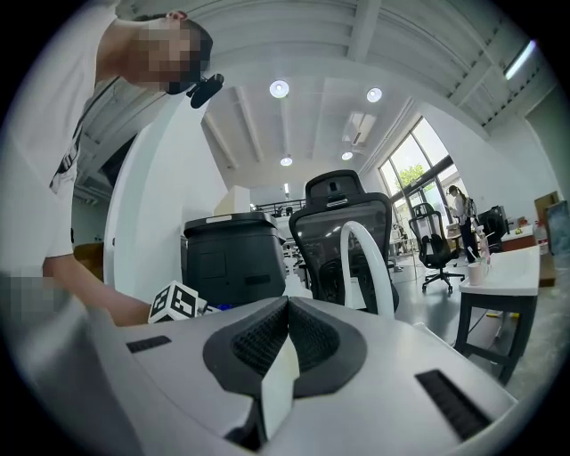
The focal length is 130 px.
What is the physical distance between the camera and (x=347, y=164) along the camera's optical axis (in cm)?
651.9

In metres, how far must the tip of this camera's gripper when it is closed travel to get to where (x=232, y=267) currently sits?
0.579

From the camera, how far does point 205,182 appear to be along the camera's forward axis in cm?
238.7

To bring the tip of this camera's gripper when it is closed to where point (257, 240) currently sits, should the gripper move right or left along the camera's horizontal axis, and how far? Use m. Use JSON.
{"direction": "left", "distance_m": 0.147}

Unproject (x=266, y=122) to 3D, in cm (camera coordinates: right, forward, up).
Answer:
(-92.0, 471.7, 447.4)

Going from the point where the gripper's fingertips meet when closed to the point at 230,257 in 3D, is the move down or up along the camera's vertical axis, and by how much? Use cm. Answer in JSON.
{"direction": "down", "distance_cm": 8.5}

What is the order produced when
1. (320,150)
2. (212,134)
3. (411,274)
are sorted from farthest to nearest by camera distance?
(320,150), (212,134), (411,274)

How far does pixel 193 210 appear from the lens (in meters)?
1.980

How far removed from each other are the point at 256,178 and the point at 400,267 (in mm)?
7232

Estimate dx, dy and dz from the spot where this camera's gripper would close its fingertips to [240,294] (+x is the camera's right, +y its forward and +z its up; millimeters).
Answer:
(-223, 472, -254)

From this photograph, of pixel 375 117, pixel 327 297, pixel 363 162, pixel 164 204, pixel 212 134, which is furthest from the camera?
pixel 363 162

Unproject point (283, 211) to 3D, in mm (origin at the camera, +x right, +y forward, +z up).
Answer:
(-265, 6974, 932)

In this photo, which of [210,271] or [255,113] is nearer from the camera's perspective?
[210,271]

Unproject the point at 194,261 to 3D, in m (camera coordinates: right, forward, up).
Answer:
(-0.492, 0.610, -0.168)

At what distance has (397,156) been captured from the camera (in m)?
4.392

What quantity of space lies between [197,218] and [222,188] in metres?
1.414

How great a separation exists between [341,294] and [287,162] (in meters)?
5.814

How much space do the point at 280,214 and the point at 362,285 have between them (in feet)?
21.312

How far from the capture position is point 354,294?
1.841 ft

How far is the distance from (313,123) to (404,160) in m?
4.108

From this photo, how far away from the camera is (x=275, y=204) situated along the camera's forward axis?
681.9 centimetres

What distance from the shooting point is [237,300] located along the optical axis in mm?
571

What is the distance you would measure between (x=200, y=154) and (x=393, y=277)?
503.4cm

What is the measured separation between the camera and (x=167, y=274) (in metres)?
0.444

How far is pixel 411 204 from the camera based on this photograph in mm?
4243

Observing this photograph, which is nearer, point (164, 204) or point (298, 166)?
point (164, 204)

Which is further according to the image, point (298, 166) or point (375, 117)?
point (298, 166)
